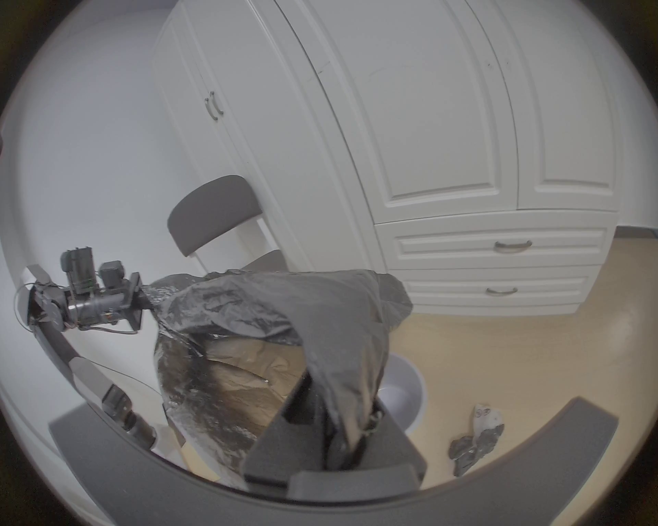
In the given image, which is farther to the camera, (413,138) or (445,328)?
(445,328)

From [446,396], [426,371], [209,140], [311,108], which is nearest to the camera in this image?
[311,108]

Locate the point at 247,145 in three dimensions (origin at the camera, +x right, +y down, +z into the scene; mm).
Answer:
(-283, -415, 519)

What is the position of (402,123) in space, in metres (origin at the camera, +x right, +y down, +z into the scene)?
(0.167, -0.314, 0.315)

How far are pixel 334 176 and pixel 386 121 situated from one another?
206 millimetres

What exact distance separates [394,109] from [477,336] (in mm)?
758

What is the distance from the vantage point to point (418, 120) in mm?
295

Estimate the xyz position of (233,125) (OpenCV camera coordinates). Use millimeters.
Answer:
(-336, -488, 481)

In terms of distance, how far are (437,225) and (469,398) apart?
538 mm

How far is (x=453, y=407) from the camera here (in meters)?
0.371

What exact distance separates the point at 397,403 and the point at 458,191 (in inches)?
24.94

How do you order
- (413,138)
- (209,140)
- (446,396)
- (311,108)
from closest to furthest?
(413,138) < (311,108) < (446,396) < (209,140)

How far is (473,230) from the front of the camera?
38.7cm

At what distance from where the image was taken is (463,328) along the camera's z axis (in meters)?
0.556

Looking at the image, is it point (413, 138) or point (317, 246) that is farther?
point (317, 246)

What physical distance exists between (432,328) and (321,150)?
2.433ft

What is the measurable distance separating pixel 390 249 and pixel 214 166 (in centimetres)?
82.2

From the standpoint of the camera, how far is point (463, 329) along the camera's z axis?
55.3 centimetres

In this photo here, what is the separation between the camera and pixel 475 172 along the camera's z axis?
30.5 centimetres

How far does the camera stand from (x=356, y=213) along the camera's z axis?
52.9cm

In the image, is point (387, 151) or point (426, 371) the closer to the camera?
point (387, 151)

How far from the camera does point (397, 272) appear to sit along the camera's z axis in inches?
23.67

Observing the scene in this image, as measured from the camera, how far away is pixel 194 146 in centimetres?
61.6
